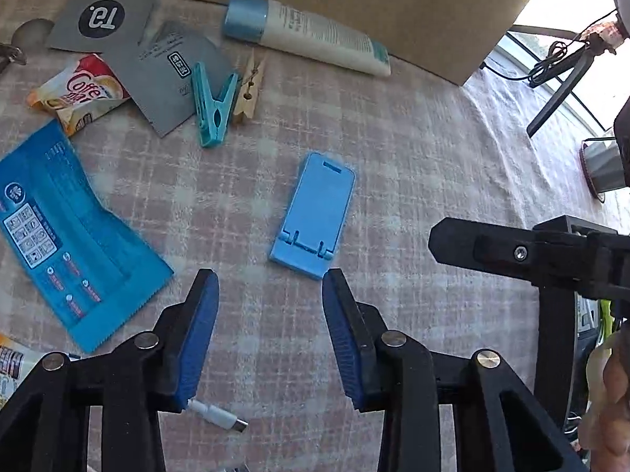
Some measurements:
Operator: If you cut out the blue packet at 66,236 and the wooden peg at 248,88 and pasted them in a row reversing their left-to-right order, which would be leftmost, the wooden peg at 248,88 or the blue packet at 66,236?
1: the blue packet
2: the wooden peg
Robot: 2: the wooden peg
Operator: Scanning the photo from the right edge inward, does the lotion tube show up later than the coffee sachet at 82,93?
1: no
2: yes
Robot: 1: no
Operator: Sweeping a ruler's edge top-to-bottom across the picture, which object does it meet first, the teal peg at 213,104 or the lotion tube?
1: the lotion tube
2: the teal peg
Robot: 1: the lotion tube
